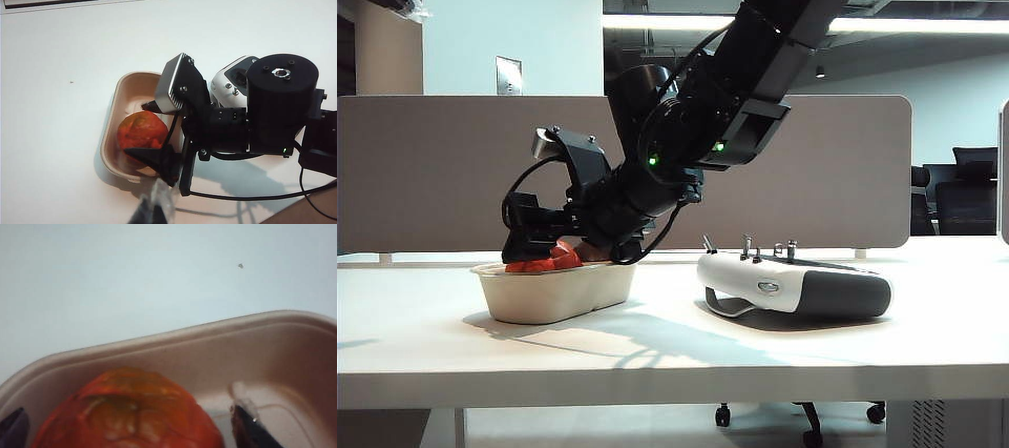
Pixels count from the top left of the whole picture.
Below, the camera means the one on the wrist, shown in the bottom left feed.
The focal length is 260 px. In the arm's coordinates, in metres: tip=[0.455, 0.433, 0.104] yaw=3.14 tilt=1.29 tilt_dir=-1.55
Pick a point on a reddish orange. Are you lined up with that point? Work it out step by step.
Reddish orange: at (127, 414)
Going straight down, the gripper lands at: (132, 411)
Error right in the image: about 0.002 m
Error up in the image: about -0.009 m
Image right, in the arm's axes = (cos(yaw), sin(yaw)) = (cos(3.14), sin(3.14)) = (-1.000, 0.002)
Image up, in the arm's axes = (-sin(yaw), cos(yaw)) = (-0.002, -1.000)
Move = error right * image right + error up * image up = 0.002 * (-1.000, 0.002) + (-0.009) * (-0.002, -1.000) = (-0.002, 0.009) m
New position = tip + move = (0.455, 0.433) + (-0.002, 0.009) = (0.453, 0.442) m
Length of the move = sqrt((-0.002)^2 + 0.009^2) = 0.009 m
Lined up (within 0.02 m)? 0.009 < 0.02, so yes
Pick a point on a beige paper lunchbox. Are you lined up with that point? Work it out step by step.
Beige paper lunchbox: at (199, 339)
Going straight down, the gripper lands at: (132, 411)
Error right in the image: about 0.029 m
Error up in the image: about 0.045 m
Image right, in the arm's axes = (cos(yaw), sin(yaw)) = (cos(3.14), sin(3.14)) = (-1.000, 0.002)
Image up, in the arm's axes = (-sin(yaw), cos(yaw)) = (-0.002, -1.000)
Move = error right * image right + error up * image up = 0.029 * (-1.000, 0.002) + 0.045 * (-0.002, -1.000) = (-0.029, -0.045) m
New position = tip + move = (0.455, 0.433) + (-0.029, -0.045) = (0.426, 0.388) m
Length of the move = sqrt((-0.029)^2 + (-0.045)^2) = 0.054 m
Lined up (within 0.02 m)? 0.054 >= 0.02, so no
